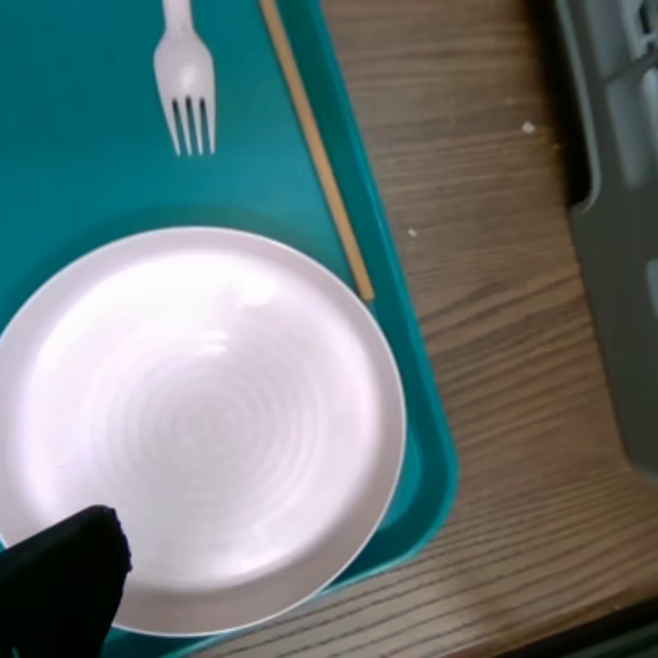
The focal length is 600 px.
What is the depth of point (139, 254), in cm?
26.4
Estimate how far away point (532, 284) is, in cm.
32.8
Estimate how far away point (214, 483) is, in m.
0.29
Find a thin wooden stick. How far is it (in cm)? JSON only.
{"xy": [275, 26], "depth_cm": 28.4}
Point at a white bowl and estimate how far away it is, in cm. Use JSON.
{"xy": [191, 393], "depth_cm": 28.2}
